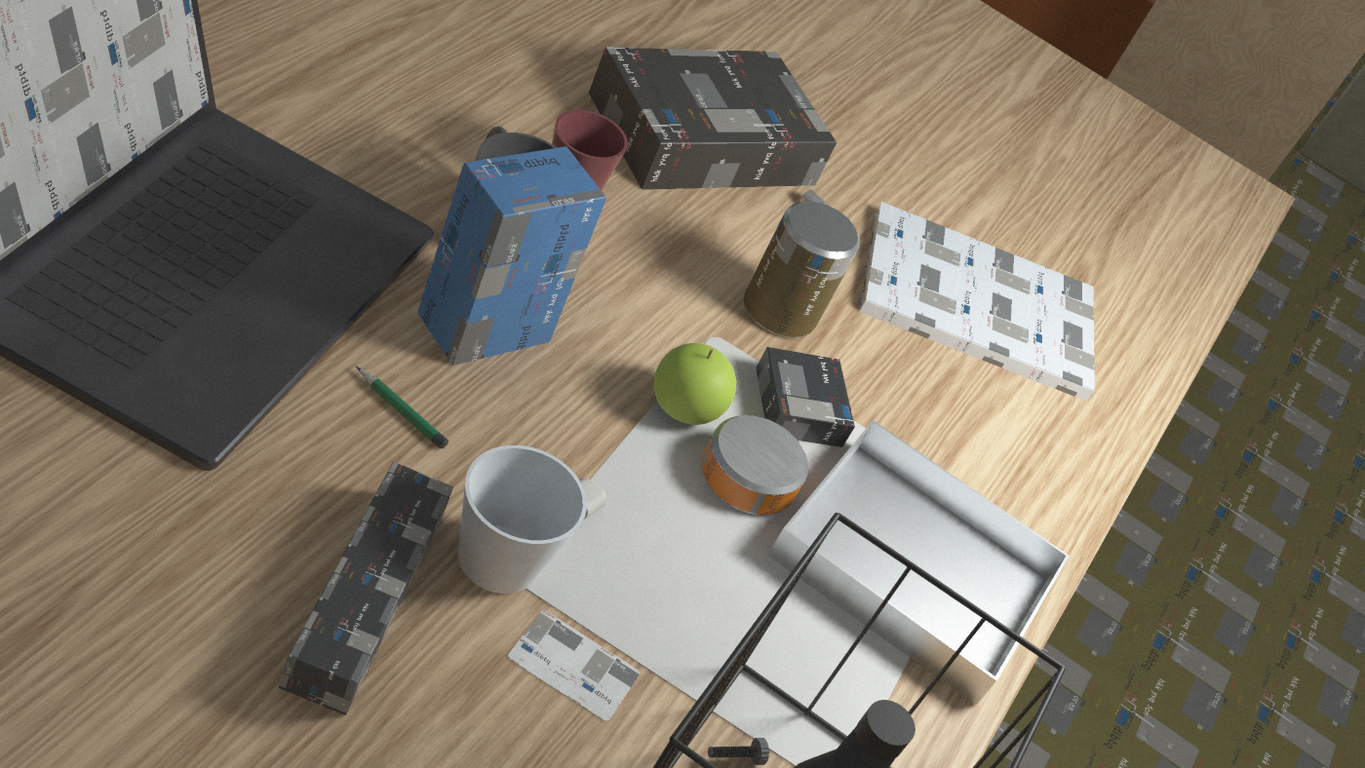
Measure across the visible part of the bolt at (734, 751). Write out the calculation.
True size ≈ 4.4 cm
Endpoints: (708, 751), (768, 751)
Size in the image = 768 - 708 = 60 px
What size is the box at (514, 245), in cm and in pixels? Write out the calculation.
True size ≈ 18.3 cm
Endpoints: (480, 358), (544, 150)
Size in the image = √((544 - 480)² + (358 - 150)²) = 218 px
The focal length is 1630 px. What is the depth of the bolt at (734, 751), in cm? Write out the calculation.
Depth = focal length × true size / size in the image = 1630 × 4.4 / 60 = 119.5 cm
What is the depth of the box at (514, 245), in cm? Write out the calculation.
Depth = focal length × true size / size in the image = 1630 × 18.3 / 218 = 136.8 cm
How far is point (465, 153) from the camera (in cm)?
153.3
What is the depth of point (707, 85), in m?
1.639
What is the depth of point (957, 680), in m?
1.272
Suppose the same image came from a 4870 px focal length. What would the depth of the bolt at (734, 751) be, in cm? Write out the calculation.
Depth = focal length × true size / size in the image = 4870 × 4.4 / 60 = 357.1 cm
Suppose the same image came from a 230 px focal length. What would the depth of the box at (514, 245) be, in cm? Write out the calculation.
Depth = focal length × true size / size in the image = 230 × 18.3 / 218 = 19.3 cm
